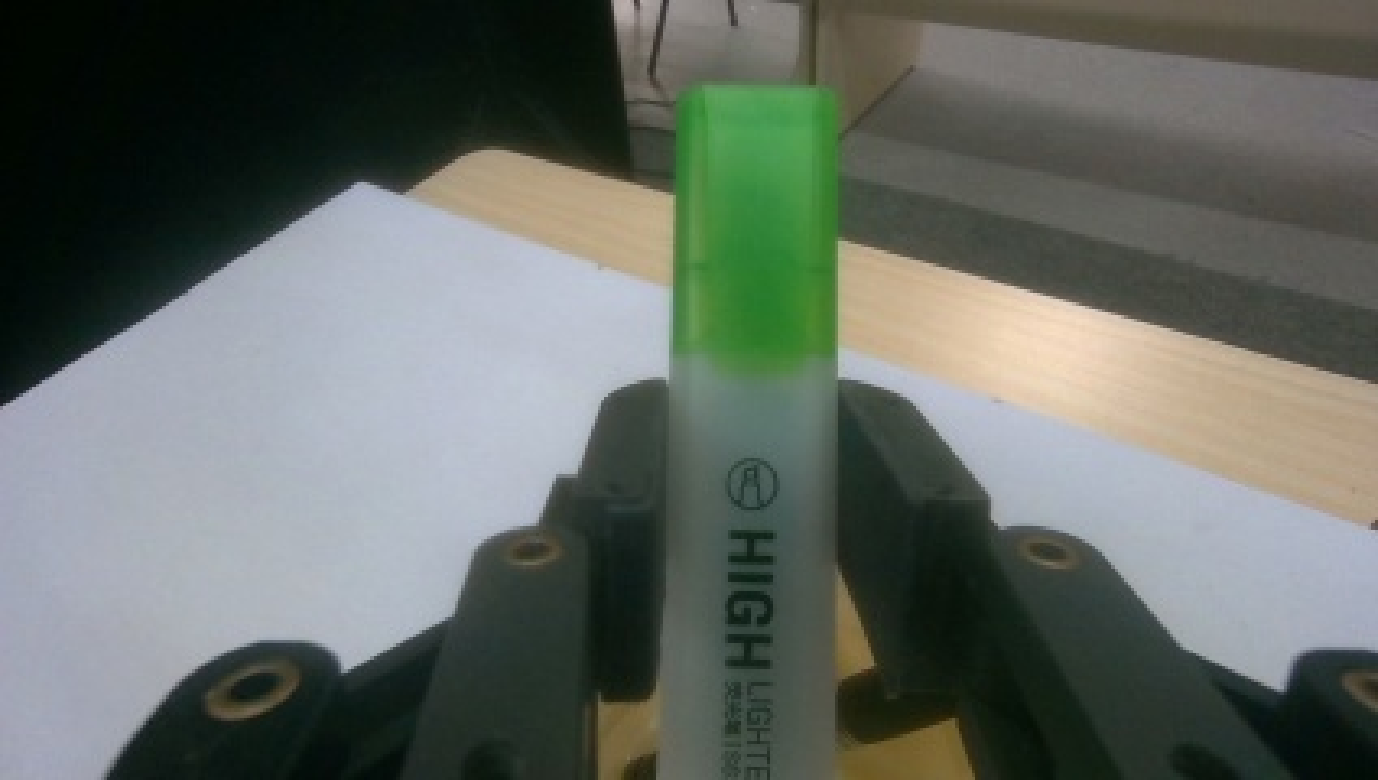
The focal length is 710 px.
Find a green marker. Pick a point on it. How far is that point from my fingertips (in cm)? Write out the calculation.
Where the fingertips would meet: at (744, 431), depth ≈ 11.2 cm
Green marker: at (749, 674), depth ≈ 7.9 cm
Ahead = object depth − fingertip depth = 7.9 − 11.2 = -3.3 cm
Right of the fingertips ≈ -0.2 cm
Down from the fingertips ≈ 2.5 cm
Total distance = √(ahead² + right² + down²) = √((-3.3)² + (-0.2)² + 2.5²) = 4.1 cm
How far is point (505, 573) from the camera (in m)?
0.063
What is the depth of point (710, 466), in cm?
8.2
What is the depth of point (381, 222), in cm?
41.2
